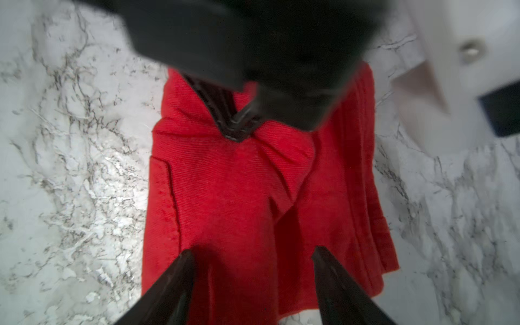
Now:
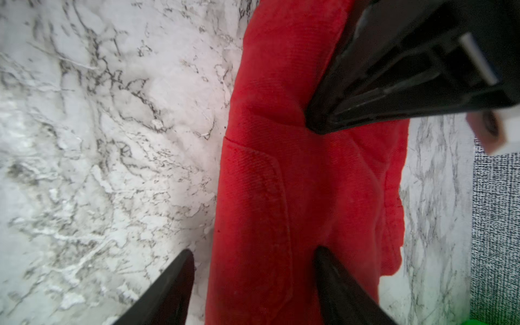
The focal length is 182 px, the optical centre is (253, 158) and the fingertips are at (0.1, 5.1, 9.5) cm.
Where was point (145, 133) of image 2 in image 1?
[117, 156]
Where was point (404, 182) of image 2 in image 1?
[413, 192]
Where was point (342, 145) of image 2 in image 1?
[244, 150]
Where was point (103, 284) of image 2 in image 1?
[87, 265]
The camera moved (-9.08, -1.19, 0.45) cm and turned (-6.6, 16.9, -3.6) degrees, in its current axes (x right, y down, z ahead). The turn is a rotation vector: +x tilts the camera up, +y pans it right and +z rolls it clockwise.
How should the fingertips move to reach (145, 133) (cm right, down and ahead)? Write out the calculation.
In image 1: (117, 156)
Lens distortion: small
Corrected for the turn = (117, 156) rotated by (6.6, -16.9, 3.6) degrees = (4, 116)
Disparity in x = 4 - 145 = -141 px
Pixels from centre = 4 - 253 = -249 px
Depth = (focal length × move right - pixels from centre × move ahead) / disparity = (182 × (-9.08) - (-249) × 0.45) / (-141) = (-1652.56 - (-112.05)) / (-141) = -1540.51 / (-141) = 10.9 cm
Right of the camera = (x - centre x) × depth / focal length = (145 - 253) × 10.9 / 182 = -6.5 cm
Down from the camera = (y - centre y) × depth / focal length = (133 - 158) × 10.9 / 182 = -1.5 cm
Offset = (right, down, depth) - fingertips = (-6.5, -1.5, 10.9) - (0.1, 5.1, 9.5) = (-6.6, -6.6, 1.4) cm
Is that point where the fingertips would close? no
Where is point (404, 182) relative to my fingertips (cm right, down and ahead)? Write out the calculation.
In image 1: (413, 192)
Lens distortion: small
Corrected for the turn = (413, 192) rotated by (6.6, -16.9, 3.6) degrees = (333, 173)
Disparity in x = 333 - 404 = -71 px
Pixels from centre = 333 - 253 = 80 px
Depth = (focal length × move right - pixels from centre × move ahead) / disparity = (182 × (-9.08) - 80 × 0.45) / (-71) = (-1652.56 - 36) / (-71) = -1688.56 / (-71) = 23.8 cm
Right of the camera ≈ 19.7 cm
Down from the camera ≈ 2.9 cm
Offset = (right, down, depth) - fingertips = (19.7, 2.9, 23.8) - (0.1, 5.1, 9.5) = (19.6, -2.2, 14.3) cm
Is that point where the fingertips would close? no
